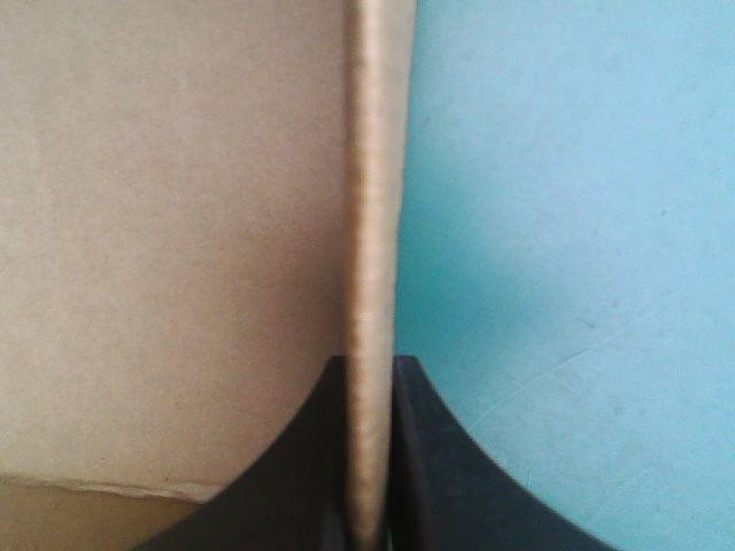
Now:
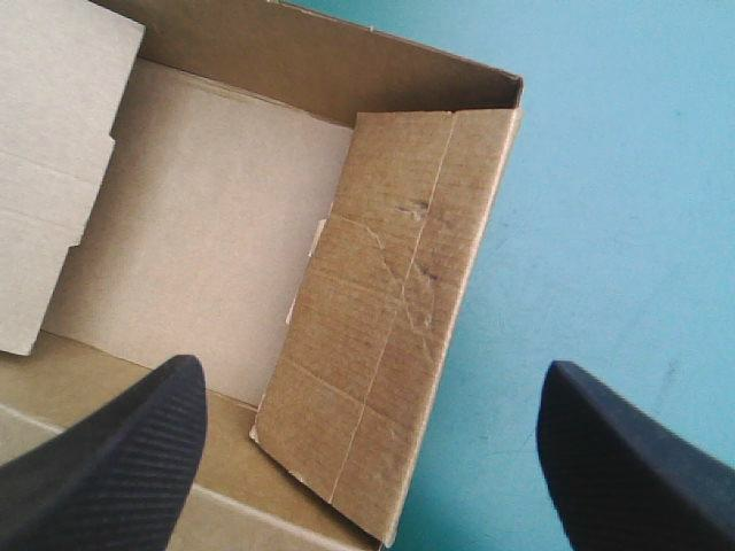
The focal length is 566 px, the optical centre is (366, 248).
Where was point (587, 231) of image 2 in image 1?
[722, 377]
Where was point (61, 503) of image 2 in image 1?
on the gripper
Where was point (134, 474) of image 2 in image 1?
on the gripper
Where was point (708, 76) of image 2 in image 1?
out of view
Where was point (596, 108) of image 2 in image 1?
out of view
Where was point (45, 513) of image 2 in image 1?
on the gripper
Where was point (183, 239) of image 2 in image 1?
out of view
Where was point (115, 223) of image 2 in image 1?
out of view
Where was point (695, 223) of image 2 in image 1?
out of view
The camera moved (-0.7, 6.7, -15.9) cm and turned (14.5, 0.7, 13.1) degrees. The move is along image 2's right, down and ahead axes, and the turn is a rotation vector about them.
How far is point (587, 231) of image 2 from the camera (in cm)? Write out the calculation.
In image 1: (722, 377)
Lens distortion: small
Corrected for the turn = (722, 377) rotated by (-14.5, -0.7, -13.1) degrees = (777, 444)
Disparity in y = 444 − 231 = 213 px
Pixels from centre = 444 − 248 = 196 px
Depth = (focal length × move down − pixels from centre × move ahead) ÷ disparity = (566 × 6.7 − 196 × (-15.9)) ÷ 213 = (3792.2 − (-3116.4)) ÷ 213 = 6908.6 ÷ 213 = 32.4 cm
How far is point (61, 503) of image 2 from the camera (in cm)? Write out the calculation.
In image 1: it moves with the camera, so can't triangulate
Estimated depth ≈ 6.8 cm
